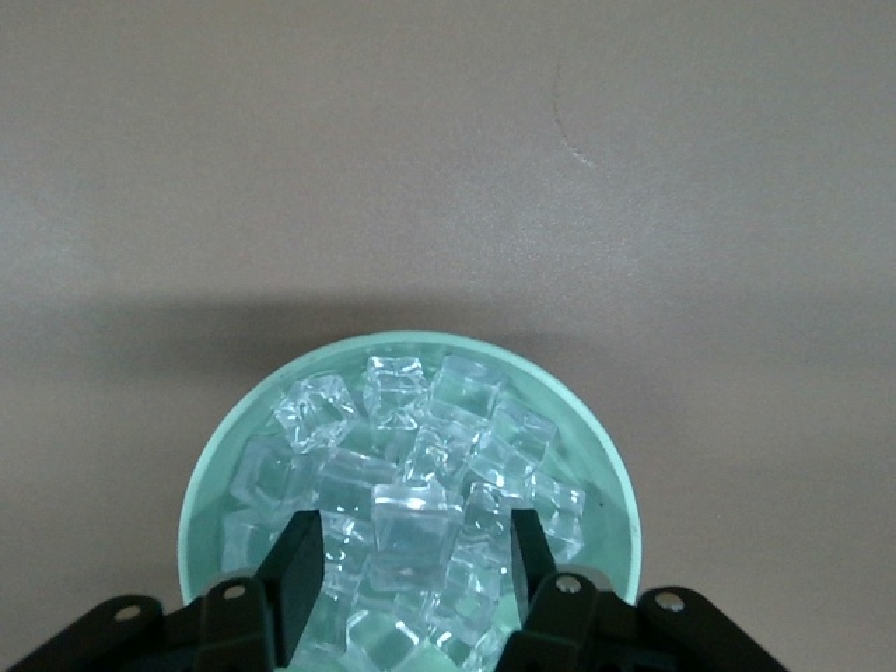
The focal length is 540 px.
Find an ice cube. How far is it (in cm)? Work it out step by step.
Location: (315, 413)
Edge pixels: (285, 430), (350, 394)
Span in the image = √((350 - 285)² + (430 - 394)²) = 74 px
Real span ≈ 2.3 cm
Depth = focal length · real span / span in the image = 540 · 2.3 / 74 = 16.8 cm
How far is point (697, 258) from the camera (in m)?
0.201
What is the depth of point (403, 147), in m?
0.194
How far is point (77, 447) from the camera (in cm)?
20.1
